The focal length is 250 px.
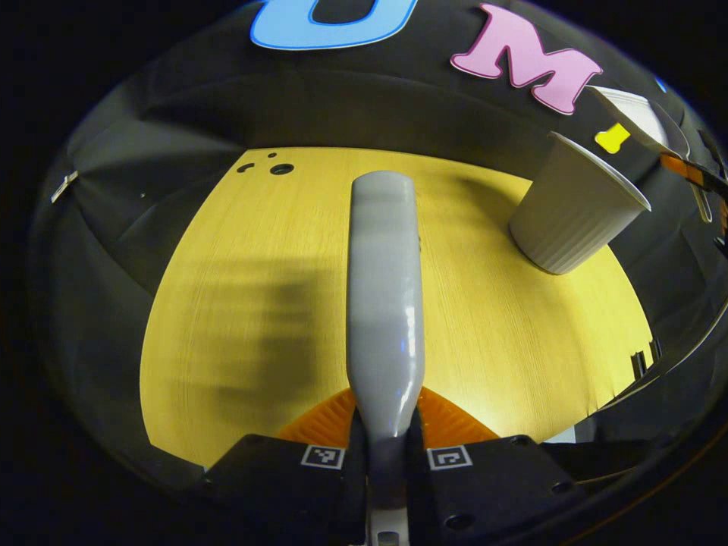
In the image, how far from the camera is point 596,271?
380 millimetres

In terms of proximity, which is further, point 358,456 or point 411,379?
point 411,379

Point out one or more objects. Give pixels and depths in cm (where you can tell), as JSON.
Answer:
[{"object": "dustpan", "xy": [639, 121]}, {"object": "white ribbed garbage bin", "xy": [575, 208], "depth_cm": 25.4}, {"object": "cable", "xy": [718, 318]}, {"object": "grey broom handle", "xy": [384, 303], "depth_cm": 11.2}, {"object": "yellow desktop", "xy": [260, 303], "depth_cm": 28.6}]

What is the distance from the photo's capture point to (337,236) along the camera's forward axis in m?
0.361

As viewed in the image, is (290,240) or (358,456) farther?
(290,240)

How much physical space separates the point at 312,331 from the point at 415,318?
18.8cm

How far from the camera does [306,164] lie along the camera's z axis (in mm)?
475

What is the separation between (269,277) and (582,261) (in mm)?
535

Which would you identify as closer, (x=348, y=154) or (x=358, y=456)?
(x=358, y=456)

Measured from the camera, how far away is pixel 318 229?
367 mm

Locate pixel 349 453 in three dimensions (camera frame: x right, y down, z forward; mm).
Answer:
(-8, 77, 68)

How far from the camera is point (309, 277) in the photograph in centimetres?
31.4

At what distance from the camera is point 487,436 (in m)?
0.071

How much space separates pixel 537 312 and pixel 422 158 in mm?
489

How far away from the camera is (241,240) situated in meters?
0.343

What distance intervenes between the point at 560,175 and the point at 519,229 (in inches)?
5.85

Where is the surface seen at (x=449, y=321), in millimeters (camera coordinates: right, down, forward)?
(110, 73, 296)

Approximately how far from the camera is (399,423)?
9.2 centimetres
